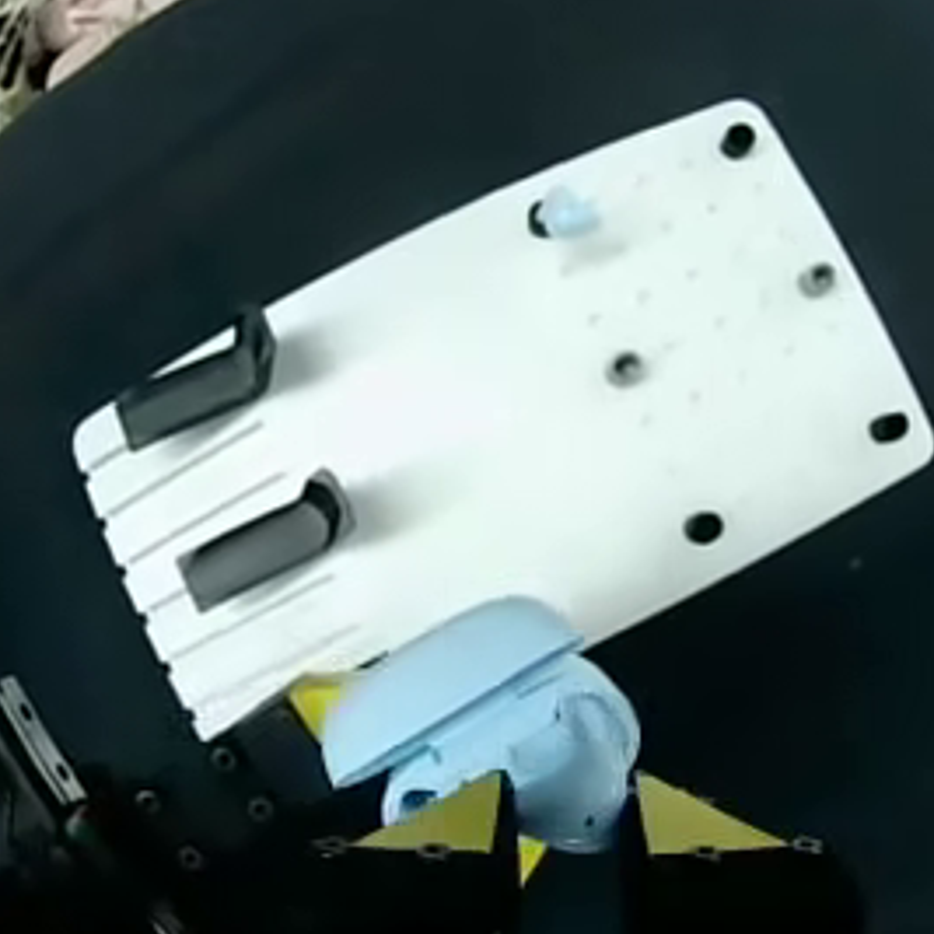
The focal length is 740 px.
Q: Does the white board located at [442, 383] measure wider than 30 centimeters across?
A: no
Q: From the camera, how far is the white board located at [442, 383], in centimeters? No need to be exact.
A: 25 centimeters
